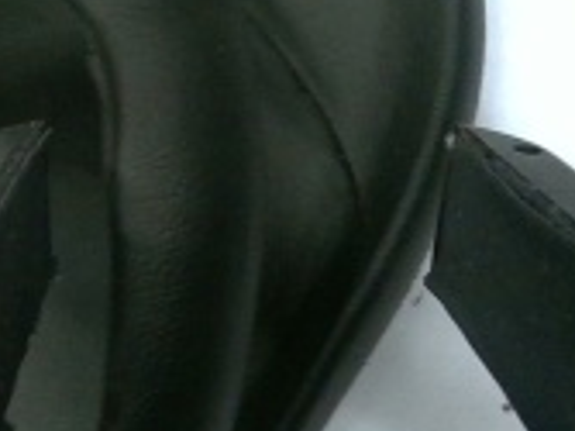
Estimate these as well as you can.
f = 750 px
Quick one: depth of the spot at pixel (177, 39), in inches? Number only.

3.3

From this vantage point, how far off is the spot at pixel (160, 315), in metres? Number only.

0.080

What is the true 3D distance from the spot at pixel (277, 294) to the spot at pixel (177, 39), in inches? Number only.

1.9

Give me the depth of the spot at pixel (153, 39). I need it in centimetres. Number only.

8.2

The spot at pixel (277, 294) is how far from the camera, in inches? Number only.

4.6

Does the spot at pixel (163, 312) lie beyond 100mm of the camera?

No

